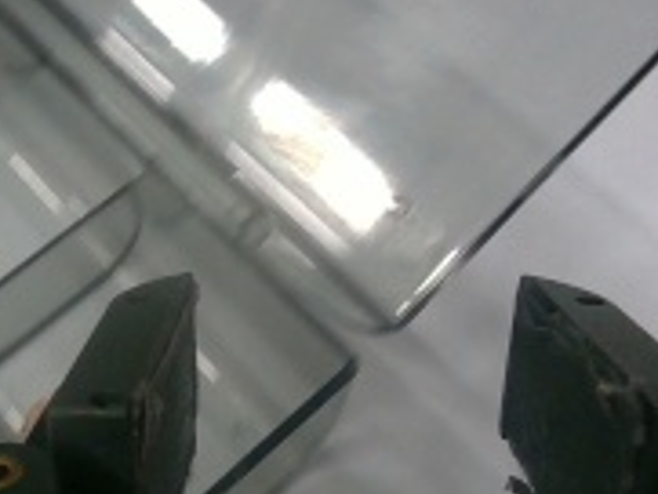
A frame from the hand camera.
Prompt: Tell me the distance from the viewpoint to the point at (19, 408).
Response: The depth is 6.3 in.

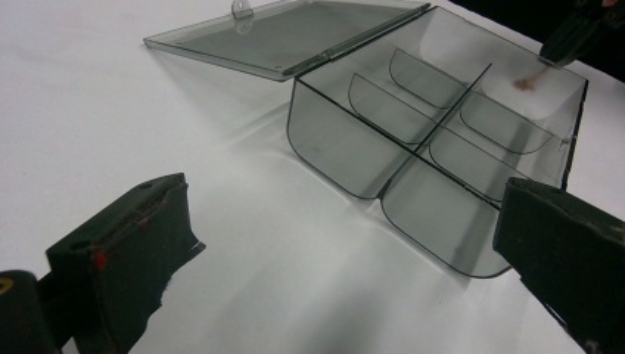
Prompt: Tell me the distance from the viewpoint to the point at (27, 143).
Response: The depth is 5.8 in.

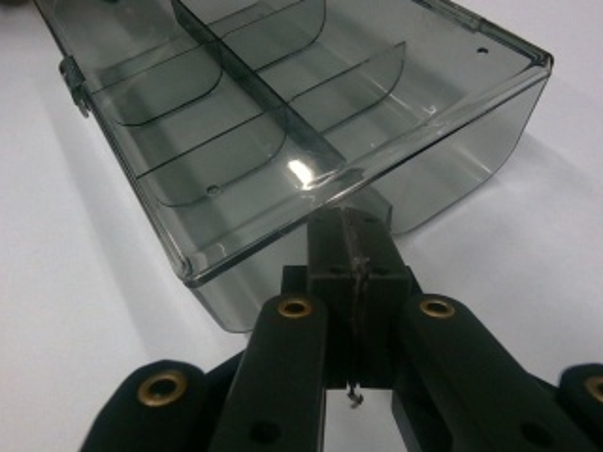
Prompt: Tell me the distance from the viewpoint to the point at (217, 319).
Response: The depth is 4.4 in.

